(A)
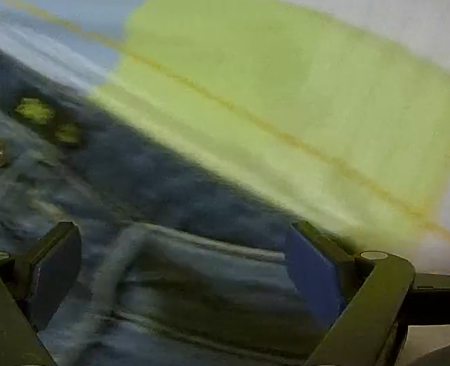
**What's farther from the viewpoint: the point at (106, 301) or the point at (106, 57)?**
point at (106, 57)

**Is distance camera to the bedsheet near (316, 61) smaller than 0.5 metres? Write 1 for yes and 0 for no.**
1

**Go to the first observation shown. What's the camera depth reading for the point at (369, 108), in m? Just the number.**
0.199

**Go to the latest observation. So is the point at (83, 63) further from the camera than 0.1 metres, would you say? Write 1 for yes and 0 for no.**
1

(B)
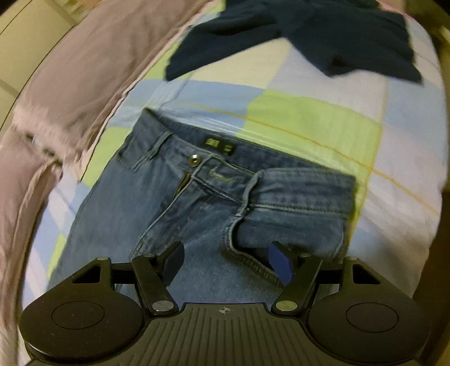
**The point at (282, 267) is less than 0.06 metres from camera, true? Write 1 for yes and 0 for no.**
0

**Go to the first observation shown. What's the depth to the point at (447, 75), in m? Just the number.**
0.195

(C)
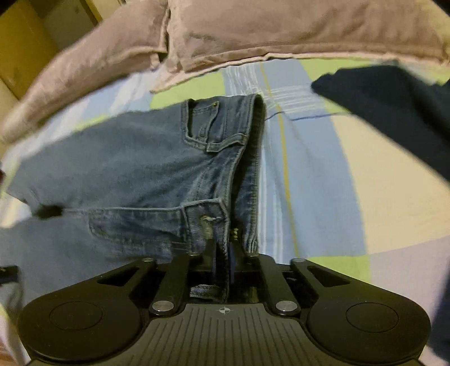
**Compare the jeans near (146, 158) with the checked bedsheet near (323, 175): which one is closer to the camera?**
checked bedsheet

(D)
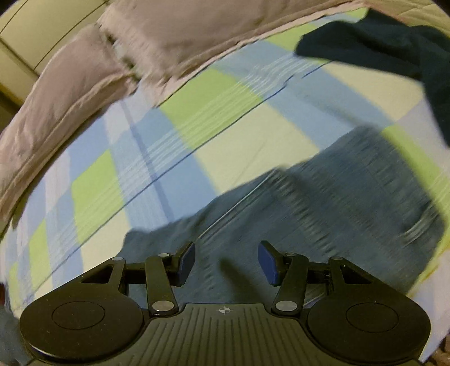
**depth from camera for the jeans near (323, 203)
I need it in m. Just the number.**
0.196

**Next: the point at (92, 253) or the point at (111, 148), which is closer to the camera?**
point at (92, 253)

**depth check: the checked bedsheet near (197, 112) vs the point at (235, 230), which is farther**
checked bedsheet near (197, 112)

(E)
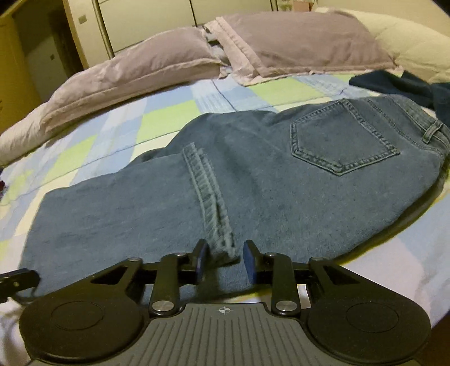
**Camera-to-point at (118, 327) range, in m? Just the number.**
0.045

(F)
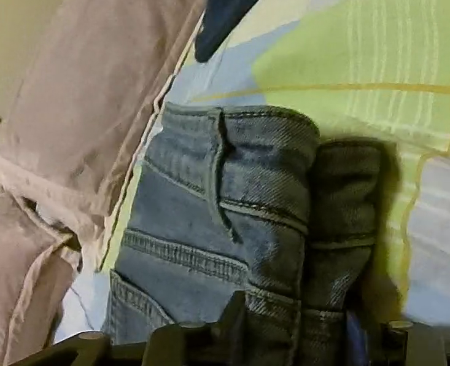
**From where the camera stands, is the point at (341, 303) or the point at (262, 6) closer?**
point at (341, 303)

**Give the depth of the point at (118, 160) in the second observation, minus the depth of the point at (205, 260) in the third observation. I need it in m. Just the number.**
0.236

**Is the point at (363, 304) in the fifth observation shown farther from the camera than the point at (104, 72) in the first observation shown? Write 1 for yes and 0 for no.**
0

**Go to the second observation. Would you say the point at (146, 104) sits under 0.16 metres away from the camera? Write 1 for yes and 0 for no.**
0

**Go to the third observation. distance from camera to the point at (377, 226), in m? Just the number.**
0.123

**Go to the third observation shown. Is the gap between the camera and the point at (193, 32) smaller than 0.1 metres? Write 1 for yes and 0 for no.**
0

